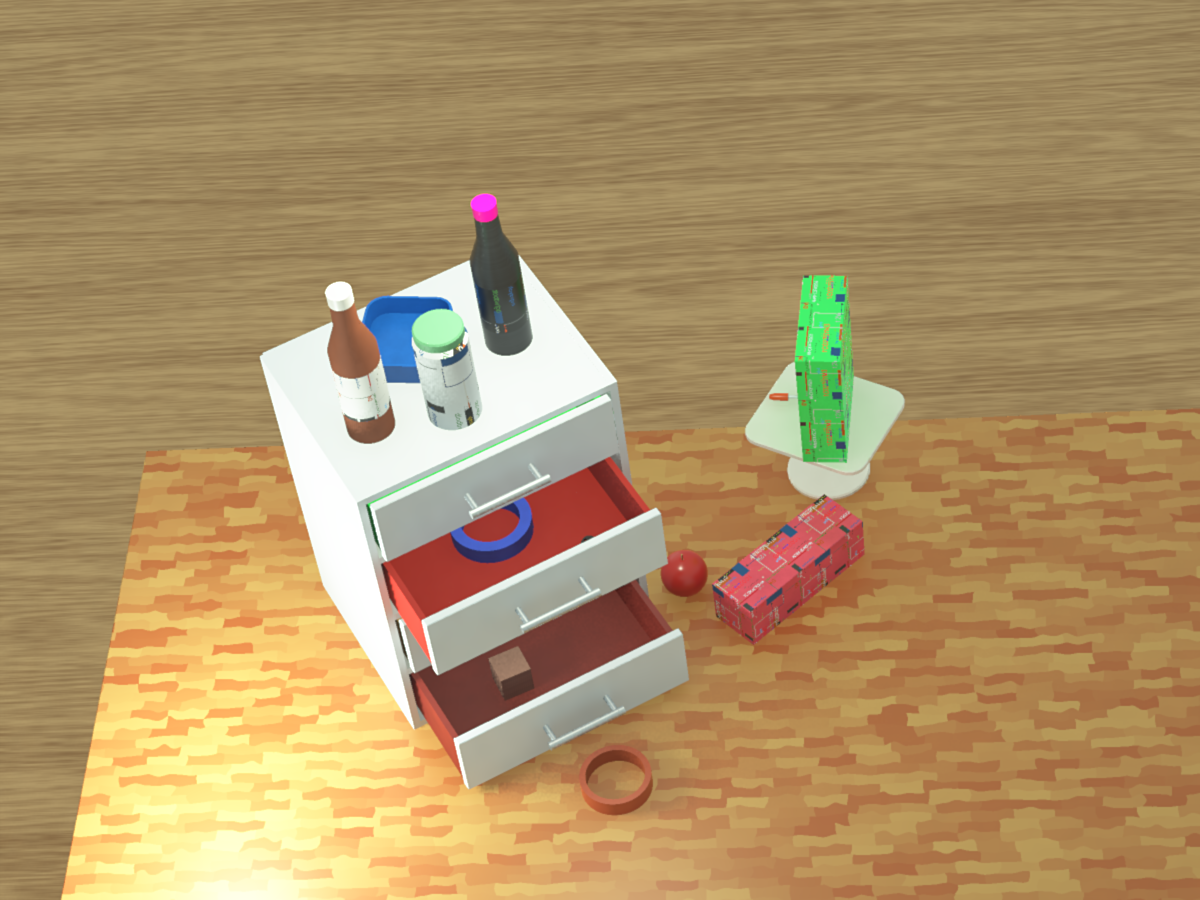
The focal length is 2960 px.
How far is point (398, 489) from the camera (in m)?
3.657
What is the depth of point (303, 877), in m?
3.704
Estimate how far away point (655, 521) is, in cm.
361.1
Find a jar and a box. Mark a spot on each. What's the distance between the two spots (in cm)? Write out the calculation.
Jar: pixel (446, 369), depth ~ 347.9 cm
Box: pixel (788, 569), depth ~ 386.1 cm
Gap across the image ~ 49.4 cm
Depth gap = 386.1 - 347.9 = 38.2 cm
Distance = sqrt(gap across the image**2 + depth gap**2) = sqrt(49.4**2 + 38.2**2) = 62.4 cm
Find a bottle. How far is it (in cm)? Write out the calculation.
Pixel: (498, 283)
Edges: (473, 279), (520, 270)
Size in pixels = sqrt((520 - 473)**2 + (279 - 270)**2) = 48 px
Physical size ~ 5.8 cm
Depth = focal length * physical size / size in pixels = 2960 * 5.8 / 48 = 357.7 cm
